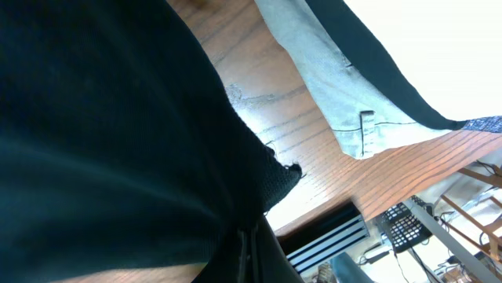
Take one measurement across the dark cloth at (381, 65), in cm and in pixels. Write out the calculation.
Physical span ≈ 2.0 cm
Opposite edges: (368, 80), (390, 57)
Span in pixels = √((390 − 368)² + (80 − 57)²) = 32 px
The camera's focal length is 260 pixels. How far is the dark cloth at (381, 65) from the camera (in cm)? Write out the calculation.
Distance = focal length × physical span ÷ span in pixels = 260 × 2.0 ÷ 32 = 16.2 cm
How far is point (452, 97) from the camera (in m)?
0.185
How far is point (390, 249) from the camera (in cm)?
222.3
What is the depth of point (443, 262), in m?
1.975
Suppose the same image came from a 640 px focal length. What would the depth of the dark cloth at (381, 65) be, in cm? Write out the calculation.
Distance = focal length × physical span ÷ span in pixels = 640 × 2.0 ÷ 32 = 40.0 cm
